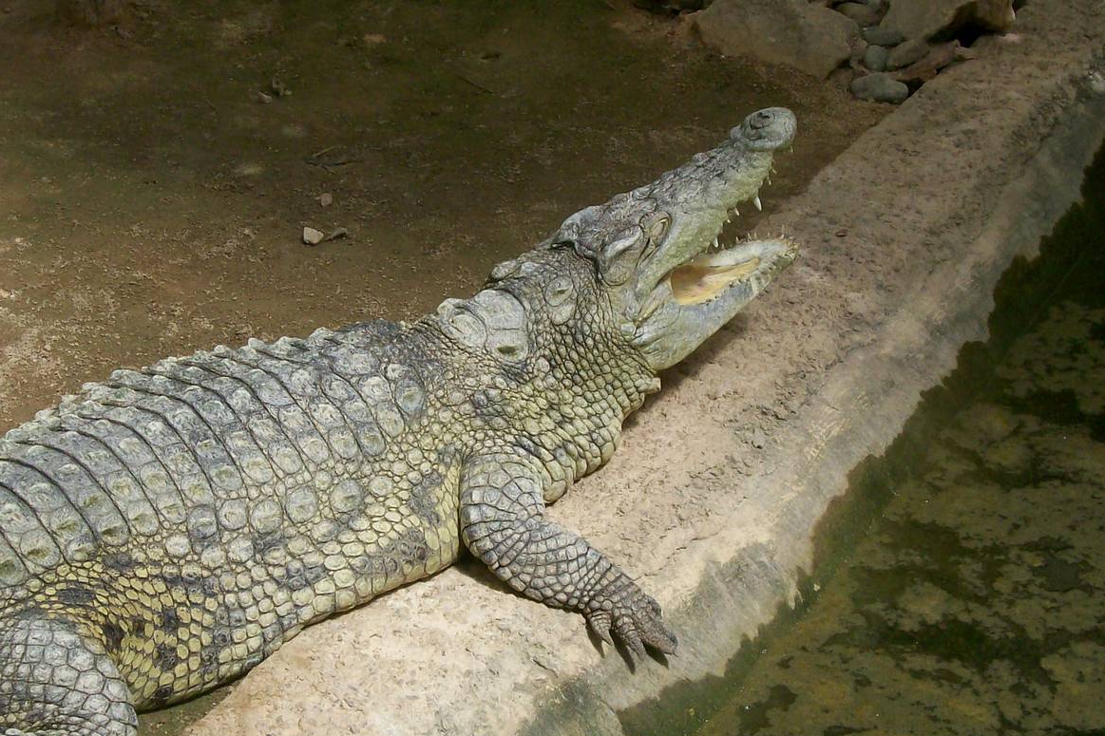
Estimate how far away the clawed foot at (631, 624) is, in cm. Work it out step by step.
Opposite edges: (618, 580), (664, 655)
Real size ≈ 10.0 cm
Apparent size = sqrt((664 - 618)^2 + (655 - 580)^2) = 88 px
Focal length ≈ 2460 px
Distance from the camera = focal length * real size / apparent size = 2460 * 10.0 / 88 = 279.5 cm
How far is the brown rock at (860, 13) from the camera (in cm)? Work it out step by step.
Opposite edges: (843, 3), (875, 24)
Real size ≈ 6.9 cm
Apparent size = sqrt((875 - 843)^2 + (24 - 3)^2) = 38 px
Distance from the camera = focal length * real size / apparent size = 2460 * 6.9 / 38 = 446.7 cm
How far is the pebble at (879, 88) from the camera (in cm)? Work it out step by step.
Opposite edges: (850, 84), (910, 91)
Real size ≈ 10.2 cm
Apparent size = sqrt((910 - 850)^2 + (91 - 84)^2) = 60 px
Distance from the camera = focal length * real size / apparent size = 2460 * 10.2 / 60 = 418.2 cm
